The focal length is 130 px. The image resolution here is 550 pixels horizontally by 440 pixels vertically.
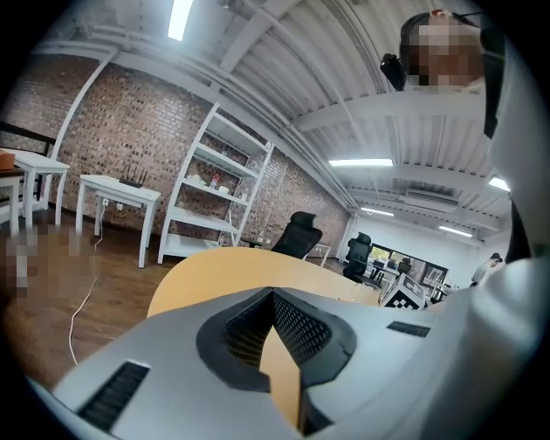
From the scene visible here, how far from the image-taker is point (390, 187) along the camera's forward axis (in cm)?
296.4

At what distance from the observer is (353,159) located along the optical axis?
75.51 inches

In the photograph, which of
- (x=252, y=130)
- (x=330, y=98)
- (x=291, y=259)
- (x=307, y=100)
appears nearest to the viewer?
(x=291, y=259)

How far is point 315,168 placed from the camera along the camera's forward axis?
316.4 centimetres

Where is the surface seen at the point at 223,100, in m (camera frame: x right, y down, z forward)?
(-0.854, -1.954, 1.612)

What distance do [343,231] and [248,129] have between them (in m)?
5.396

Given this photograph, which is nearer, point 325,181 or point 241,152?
point 241,152

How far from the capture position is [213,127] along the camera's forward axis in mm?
1464

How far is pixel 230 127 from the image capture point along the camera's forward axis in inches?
52.18

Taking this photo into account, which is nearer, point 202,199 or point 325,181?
point 202,199

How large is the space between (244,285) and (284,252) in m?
0.883

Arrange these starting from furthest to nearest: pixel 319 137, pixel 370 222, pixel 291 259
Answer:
pixel 370 222, pixel 319 137, pixel 291 259

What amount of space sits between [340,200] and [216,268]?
16.255ft

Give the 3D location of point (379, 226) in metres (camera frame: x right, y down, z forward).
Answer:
(4.048, 0.280, 4.343)

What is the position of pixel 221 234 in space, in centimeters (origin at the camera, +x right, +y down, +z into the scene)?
(-92.1, 25.1, 216.3)

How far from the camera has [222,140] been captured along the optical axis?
178.9 centimetres

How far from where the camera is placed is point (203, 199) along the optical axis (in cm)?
191.2

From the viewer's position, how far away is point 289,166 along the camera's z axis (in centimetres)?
282.7

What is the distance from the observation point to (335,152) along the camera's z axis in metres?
2.757

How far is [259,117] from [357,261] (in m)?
2.866

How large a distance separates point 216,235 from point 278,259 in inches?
68.69

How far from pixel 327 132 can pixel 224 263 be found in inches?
113.08
